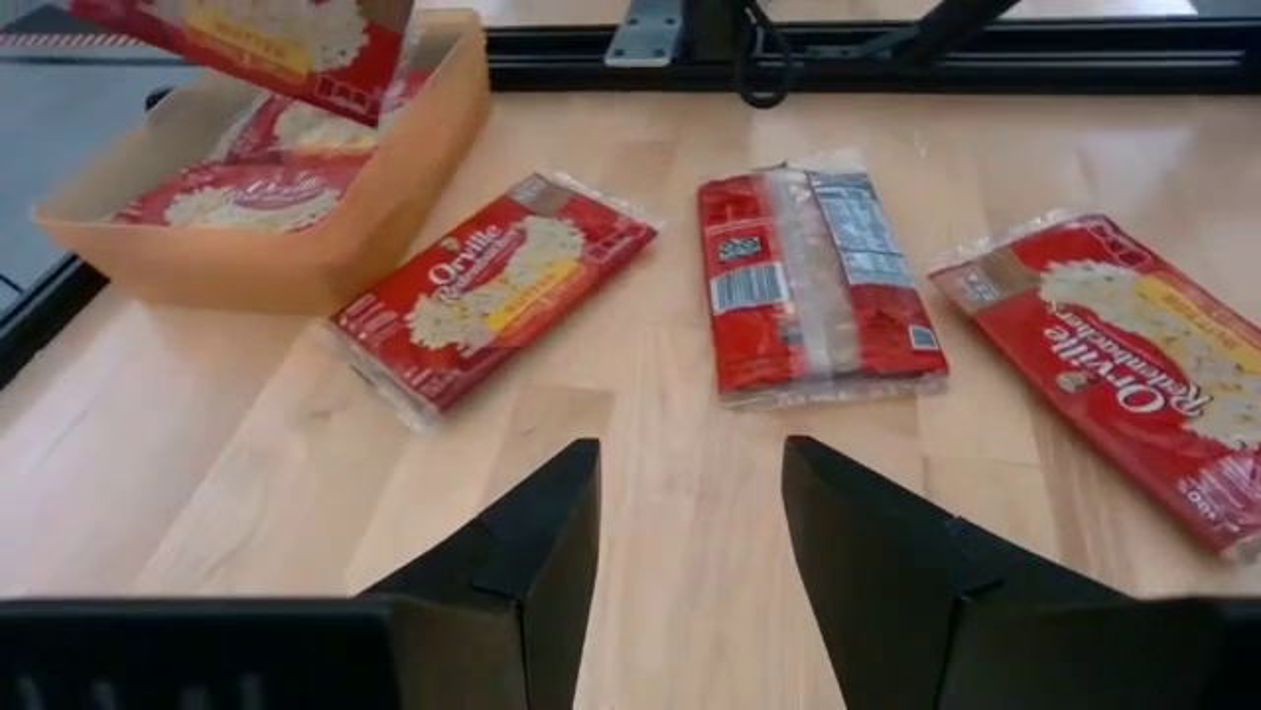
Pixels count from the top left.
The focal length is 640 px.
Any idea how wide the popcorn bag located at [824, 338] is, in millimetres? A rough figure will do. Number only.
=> 102
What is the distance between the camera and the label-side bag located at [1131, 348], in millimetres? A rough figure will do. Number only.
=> 281
